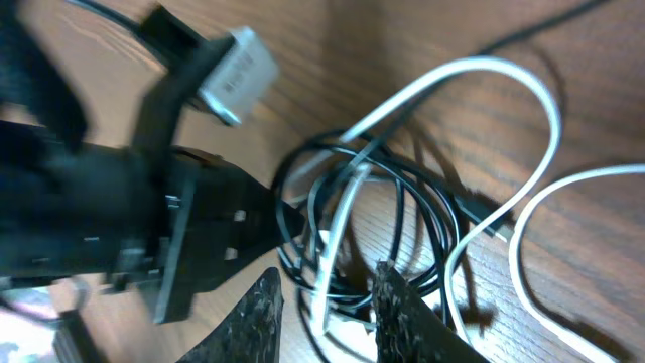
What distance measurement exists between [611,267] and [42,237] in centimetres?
22.6

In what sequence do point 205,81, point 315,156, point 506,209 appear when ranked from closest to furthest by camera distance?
point 205,81
point 506,209
point 315,156

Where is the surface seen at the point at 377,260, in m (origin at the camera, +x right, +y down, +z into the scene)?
(0.036, 0.050, 0.205)

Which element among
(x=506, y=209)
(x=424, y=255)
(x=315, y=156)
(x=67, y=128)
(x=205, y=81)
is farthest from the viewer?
(x=315, y=156)

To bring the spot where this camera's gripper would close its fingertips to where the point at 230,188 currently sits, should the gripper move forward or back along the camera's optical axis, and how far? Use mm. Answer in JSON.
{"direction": "forward", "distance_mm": 43}

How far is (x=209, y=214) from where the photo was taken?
0.131m

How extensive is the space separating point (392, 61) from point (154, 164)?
14.9cm

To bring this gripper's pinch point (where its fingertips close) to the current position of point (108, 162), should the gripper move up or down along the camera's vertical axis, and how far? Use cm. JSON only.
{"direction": "up", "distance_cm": 4.2}

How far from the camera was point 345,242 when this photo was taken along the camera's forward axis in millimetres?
219

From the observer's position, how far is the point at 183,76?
0.143m

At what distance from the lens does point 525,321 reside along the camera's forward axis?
0.158m

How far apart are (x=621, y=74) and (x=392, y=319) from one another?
15.4 centimetres

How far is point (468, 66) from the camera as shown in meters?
0.177

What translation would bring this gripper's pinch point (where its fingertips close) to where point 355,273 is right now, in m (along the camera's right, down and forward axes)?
(0.024, 0.027, 0.119)

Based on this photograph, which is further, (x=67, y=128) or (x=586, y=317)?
(x=586, y=317)

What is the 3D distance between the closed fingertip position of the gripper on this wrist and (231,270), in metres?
0.092

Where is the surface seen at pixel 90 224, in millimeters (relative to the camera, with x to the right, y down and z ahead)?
(-87, 17, 123)

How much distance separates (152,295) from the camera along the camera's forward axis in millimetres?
134

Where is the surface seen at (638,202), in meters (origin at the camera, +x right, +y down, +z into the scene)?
(0.134, 0.009, 0.136)

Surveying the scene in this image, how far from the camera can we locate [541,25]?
6.24 inches

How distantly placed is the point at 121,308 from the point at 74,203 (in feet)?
1.201

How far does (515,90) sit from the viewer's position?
0.538 ft

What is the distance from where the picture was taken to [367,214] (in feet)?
0.691

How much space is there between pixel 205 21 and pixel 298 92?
15.5 centimetres

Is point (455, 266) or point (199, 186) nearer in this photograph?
point (199, 186)

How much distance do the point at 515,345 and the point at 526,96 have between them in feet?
0.404

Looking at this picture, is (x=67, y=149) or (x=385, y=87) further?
(x=385, y=87)
